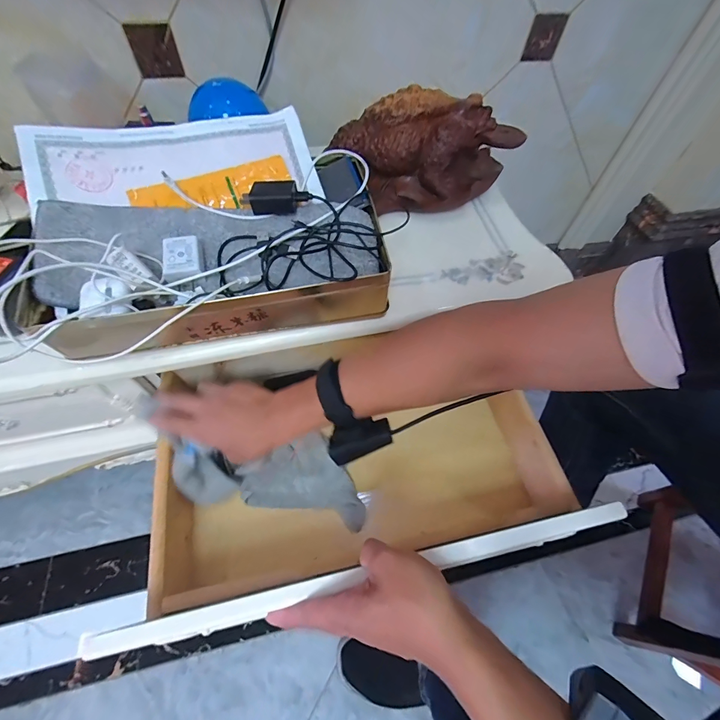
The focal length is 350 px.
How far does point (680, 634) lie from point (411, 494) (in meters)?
0.399

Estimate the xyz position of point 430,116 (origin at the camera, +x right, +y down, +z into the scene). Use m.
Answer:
(0.090, -0.311, 0.445)

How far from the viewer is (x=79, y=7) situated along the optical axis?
1.421 ft

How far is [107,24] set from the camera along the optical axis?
0.452 meters

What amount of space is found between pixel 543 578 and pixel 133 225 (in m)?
0.910

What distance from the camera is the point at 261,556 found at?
43.1 centimetres

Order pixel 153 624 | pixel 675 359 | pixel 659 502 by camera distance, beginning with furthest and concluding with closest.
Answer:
pixel 659 502
pixel 153 624
pixel 675 359

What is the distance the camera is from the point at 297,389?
0.375 metres

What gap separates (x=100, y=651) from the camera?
0.918ft

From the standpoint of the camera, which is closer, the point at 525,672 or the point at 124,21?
the point at 525,672

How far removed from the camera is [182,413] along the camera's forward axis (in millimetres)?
406

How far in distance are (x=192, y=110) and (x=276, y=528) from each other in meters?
0.578

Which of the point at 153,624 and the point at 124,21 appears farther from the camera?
the point at 124,21

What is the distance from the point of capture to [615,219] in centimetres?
98.0

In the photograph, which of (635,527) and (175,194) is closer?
(175,194)

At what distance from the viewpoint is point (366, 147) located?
46.3 cm

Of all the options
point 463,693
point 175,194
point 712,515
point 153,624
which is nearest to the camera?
point 463,693

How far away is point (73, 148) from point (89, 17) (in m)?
0.225

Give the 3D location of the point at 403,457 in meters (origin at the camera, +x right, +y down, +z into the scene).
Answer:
(0.063, 0.142, 0.506)

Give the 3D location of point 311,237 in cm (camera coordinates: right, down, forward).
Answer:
(-5.3, -13.4, 38.0)

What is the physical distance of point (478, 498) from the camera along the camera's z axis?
0.474 metres

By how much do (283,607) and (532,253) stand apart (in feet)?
1.628

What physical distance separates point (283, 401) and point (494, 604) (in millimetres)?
619
